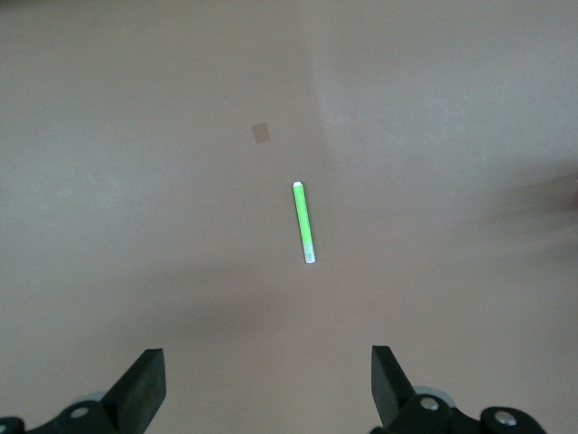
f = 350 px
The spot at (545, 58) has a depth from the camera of 532 mm.
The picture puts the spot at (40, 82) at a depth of 573 mm.
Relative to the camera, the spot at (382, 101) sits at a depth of 550 mm.
